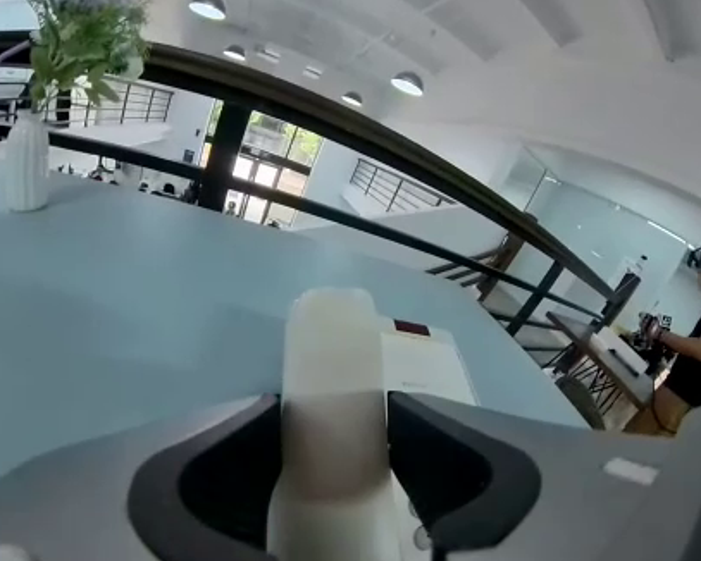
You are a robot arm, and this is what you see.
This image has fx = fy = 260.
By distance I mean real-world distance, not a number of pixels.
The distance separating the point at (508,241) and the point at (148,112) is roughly twenty-four feet.
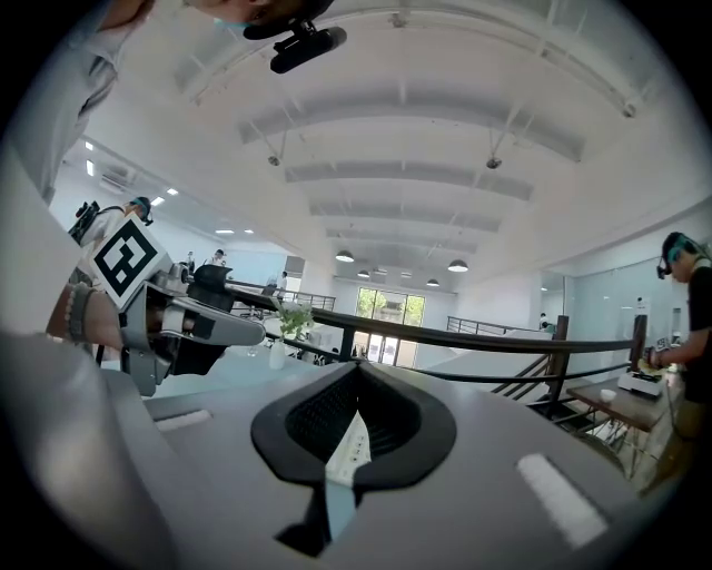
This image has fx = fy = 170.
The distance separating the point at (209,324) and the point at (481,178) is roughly thirteen feet.
